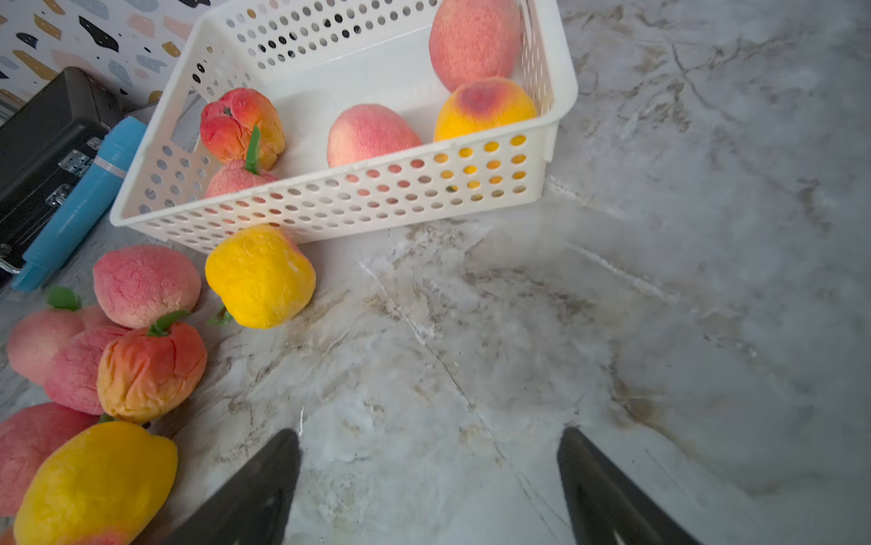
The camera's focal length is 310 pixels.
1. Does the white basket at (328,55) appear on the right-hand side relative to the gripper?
No.
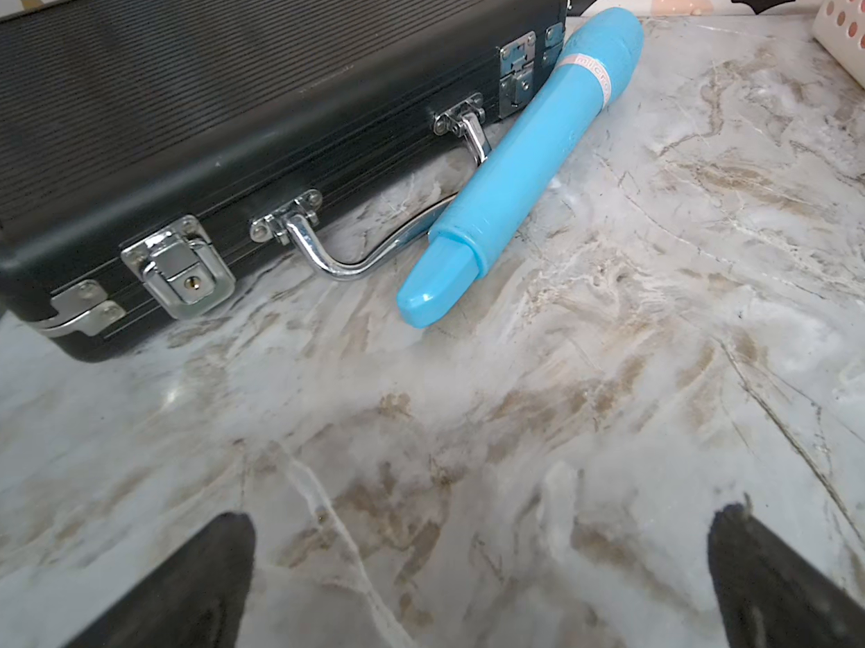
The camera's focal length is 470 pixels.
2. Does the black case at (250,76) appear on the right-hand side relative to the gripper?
No.
